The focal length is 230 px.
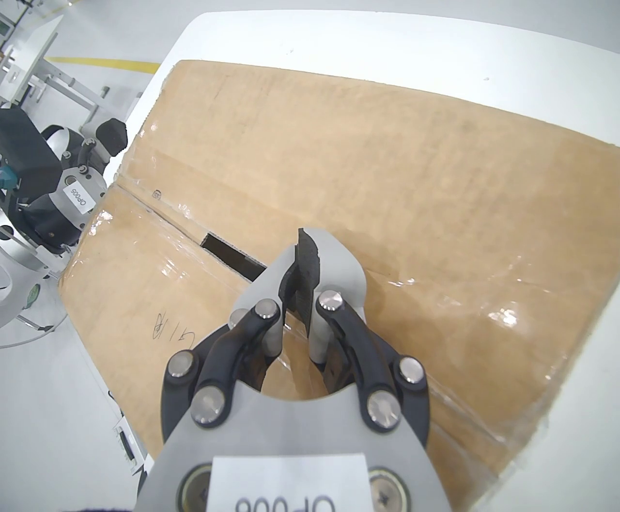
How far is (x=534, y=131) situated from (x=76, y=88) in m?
2.195

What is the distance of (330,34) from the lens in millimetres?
345

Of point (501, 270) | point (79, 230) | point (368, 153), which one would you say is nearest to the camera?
point (501, 270)

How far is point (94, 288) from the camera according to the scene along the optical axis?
180mm

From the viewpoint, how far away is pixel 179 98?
0.182m

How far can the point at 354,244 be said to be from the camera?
11.2 centimetres

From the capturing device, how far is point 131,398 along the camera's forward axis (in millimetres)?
144

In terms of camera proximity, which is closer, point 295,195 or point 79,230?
point 295,195

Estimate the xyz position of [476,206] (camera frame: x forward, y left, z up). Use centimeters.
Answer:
(9.1, -7.3, 1.8)

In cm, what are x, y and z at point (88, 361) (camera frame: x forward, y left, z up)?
(136.2, 128.0, -68.1)

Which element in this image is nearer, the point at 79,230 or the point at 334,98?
the point at 334,98

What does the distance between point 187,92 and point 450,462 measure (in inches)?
10.75

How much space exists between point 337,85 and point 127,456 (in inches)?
68.08

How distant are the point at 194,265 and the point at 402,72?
34.3 cm

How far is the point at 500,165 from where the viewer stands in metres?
0.089

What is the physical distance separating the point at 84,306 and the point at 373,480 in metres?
0.231

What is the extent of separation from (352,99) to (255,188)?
7.3 centimetres

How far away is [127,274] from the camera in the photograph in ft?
0.551

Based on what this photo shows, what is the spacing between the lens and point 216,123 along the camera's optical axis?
0.524 ft

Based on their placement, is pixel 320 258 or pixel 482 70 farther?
pixel 482 70

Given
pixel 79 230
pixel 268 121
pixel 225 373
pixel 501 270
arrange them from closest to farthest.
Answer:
pixel 225 373 < pixel 501 270 < pixel 268 121 < pixel 79 230

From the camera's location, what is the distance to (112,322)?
0.164m

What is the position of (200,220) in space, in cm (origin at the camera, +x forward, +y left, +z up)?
(15.3, 6.4, 1.9)
